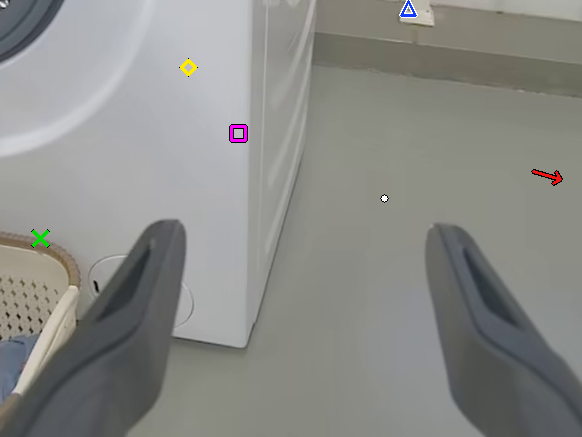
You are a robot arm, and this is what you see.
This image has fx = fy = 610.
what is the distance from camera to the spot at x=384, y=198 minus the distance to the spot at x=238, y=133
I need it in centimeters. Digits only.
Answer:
41.3
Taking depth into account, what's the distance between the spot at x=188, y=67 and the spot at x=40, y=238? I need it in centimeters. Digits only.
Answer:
24.5
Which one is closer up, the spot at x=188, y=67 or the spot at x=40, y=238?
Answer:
spot at x=188, y=67
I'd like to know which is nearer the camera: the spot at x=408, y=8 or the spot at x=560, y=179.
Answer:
spot at x=560, y=179
